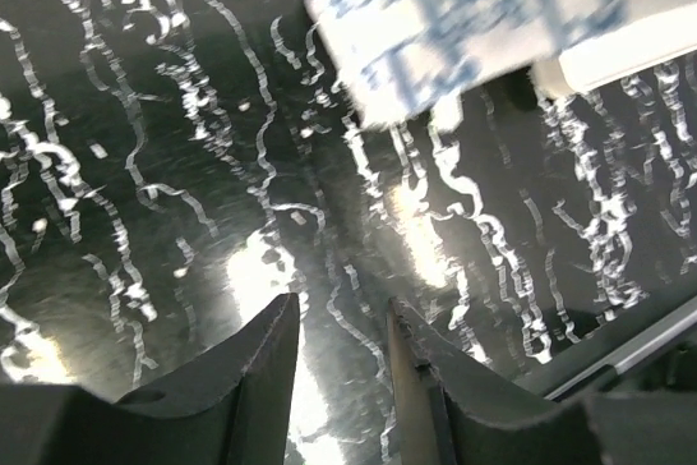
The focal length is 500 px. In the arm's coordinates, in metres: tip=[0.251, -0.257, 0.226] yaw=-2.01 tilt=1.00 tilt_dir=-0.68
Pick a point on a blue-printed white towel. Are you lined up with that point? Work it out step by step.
Blue-printed white towel: at (425, 15)
Going straight down, the gripper lands at: (238, 294)
Error right in the picture: about 0.116 m
Error up in the picture: about 0.199 m
Picture right, in the arm's axes = (cos(yaw), sin(yaw)) = (cos(-2.01), sin(-2.01)) = (-0.425, -0.905)
Picture up, in the arm's axes = (-sin(yaw), cos(yaw)) = (0.905, -0.425)
Move = error right * picture right + error up * picture up = 0.116 * (-0.425, -0.905) + 0.199 * (0.905, -0.425) = (0.131, -0.190) m
Goal = tip + move = (0.251, -0.257) + (0.131, -0.190) = (0.382, -0.447) m
Distance to move = sqrt(0.131^2 + (-0.190)^2) = 0.231 m
Lined up (within 0.02 m)? 0.231 >= 0.02, so no
